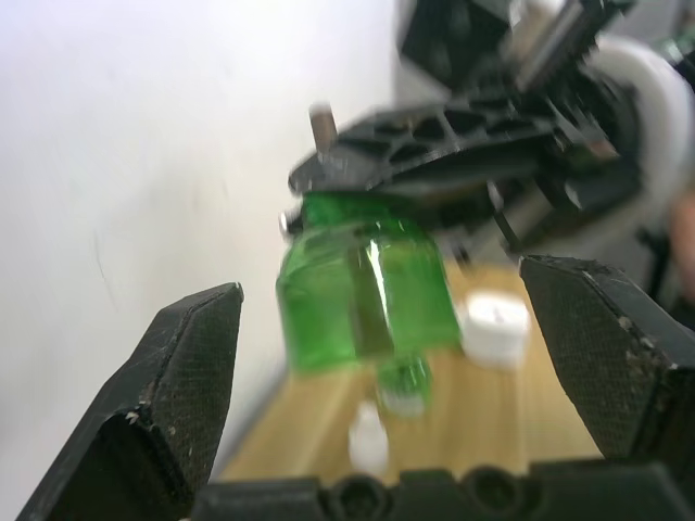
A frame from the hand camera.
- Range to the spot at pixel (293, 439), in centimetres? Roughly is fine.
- The spot at pixel (293, 439) sits about 34 centimetres away.
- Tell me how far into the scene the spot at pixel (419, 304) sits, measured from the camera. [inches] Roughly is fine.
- 4 inches.
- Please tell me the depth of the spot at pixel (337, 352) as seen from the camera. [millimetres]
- Around 101 millimetres.
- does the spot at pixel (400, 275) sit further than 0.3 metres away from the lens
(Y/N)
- N
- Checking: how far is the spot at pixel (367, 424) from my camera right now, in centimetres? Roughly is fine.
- It's 33 centimetres away.
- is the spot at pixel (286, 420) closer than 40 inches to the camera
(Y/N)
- Y
